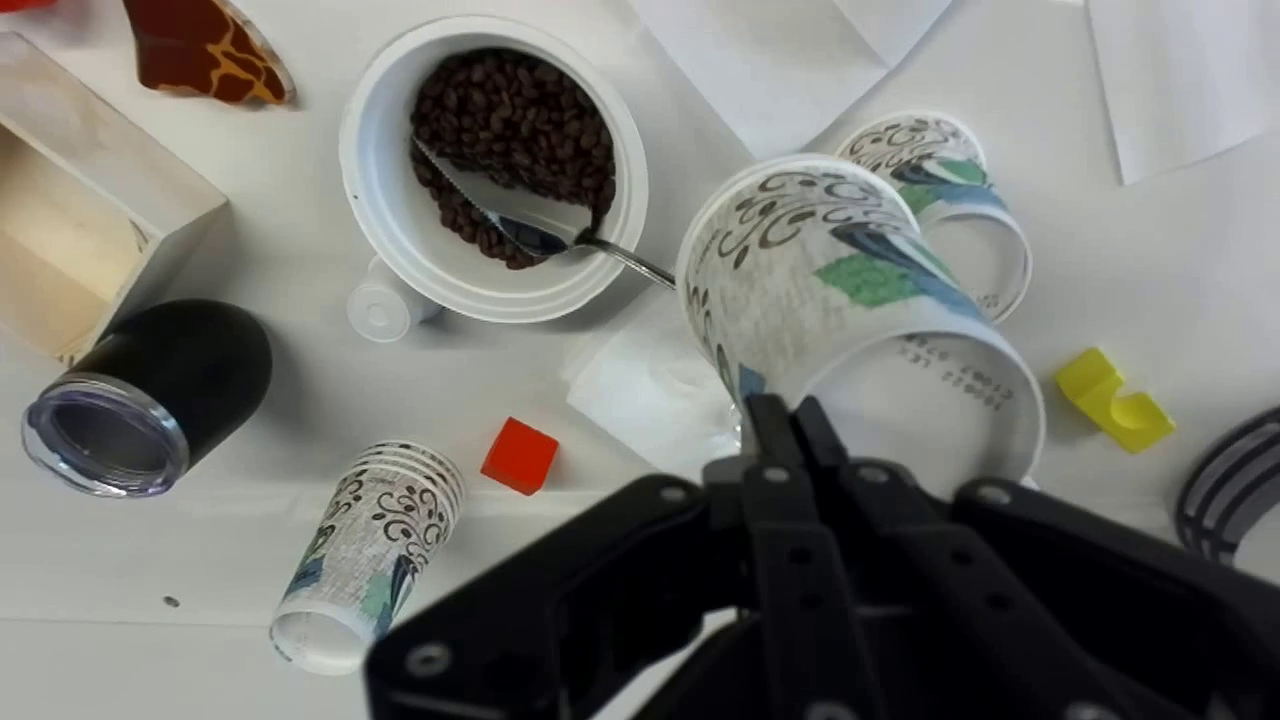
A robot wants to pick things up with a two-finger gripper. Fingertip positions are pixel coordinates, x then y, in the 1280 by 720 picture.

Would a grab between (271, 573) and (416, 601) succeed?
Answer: Yes

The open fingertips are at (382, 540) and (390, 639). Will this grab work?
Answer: No

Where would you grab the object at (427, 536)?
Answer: [[276, 592], [406, 608]]

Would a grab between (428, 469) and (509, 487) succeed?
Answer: No

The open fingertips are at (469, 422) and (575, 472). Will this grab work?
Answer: Yes

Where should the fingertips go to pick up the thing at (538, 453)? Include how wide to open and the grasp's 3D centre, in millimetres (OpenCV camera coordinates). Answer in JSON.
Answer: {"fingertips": [[468, 435], [567, 476]], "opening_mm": 75, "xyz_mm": [-89, 66, 519]}

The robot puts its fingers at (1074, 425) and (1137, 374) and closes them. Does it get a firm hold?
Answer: Yes

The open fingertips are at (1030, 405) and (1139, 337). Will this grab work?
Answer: Yes

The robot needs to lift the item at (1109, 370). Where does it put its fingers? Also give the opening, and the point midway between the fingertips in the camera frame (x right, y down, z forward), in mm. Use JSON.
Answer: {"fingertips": [[1071, 419], [1135, 375]], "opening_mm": 44, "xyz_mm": [284, 22, 456]}

